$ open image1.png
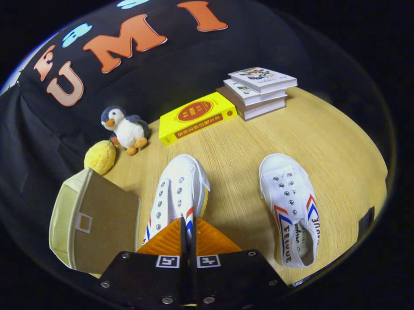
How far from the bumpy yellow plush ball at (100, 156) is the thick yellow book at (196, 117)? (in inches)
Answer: It comes to 16.0in.
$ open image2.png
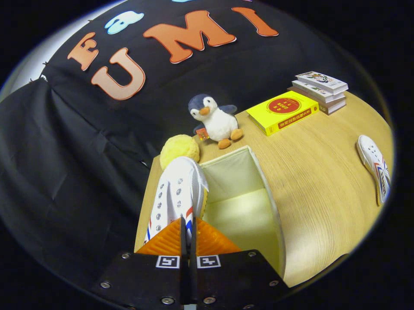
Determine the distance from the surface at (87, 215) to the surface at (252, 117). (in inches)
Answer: It's about 39.1in.
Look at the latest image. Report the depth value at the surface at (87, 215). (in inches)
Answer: 19.4in or so.
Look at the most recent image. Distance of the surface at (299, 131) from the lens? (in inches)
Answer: Close to 15.8in.
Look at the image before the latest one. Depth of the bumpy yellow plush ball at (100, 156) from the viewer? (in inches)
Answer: Roughly 17.4in.
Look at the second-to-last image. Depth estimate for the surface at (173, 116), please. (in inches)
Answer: I'd estimate 20.1in.
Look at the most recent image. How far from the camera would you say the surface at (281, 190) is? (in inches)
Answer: Around 12.0in.
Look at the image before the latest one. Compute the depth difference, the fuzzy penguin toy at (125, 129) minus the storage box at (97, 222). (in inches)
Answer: The fuzzy penguin toy at (125, 129) sits 11.0in further back.
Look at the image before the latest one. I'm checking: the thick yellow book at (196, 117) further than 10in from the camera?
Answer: Yes
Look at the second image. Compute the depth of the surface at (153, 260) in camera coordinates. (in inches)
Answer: Its depth is about 2.3in.
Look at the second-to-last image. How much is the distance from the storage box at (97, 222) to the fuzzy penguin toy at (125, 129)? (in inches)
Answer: I get 15.3in.
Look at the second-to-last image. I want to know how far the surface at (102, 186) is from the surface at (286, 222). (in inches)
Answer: Around 13.1in, point to point.
